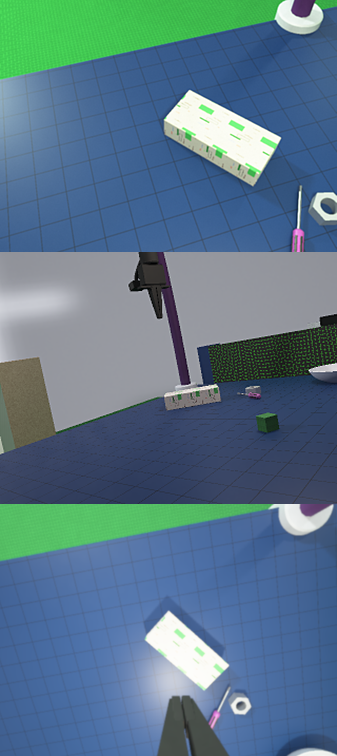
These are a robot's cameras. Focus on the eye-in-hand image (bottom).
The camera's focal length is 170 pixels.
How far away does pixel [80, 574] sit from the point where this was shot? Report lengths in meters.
0.344 m

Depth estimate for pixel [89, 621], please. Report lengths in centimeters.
36.1 cm

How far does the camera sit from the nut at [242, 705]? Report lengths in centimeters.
39.6 cm

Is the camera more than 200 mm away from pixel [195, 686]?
yes

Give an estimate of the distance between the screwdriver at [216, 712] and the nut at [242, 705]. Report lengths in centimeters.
6.1 cm

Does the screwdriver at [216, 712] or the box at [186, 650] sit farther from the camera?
the screwdriver

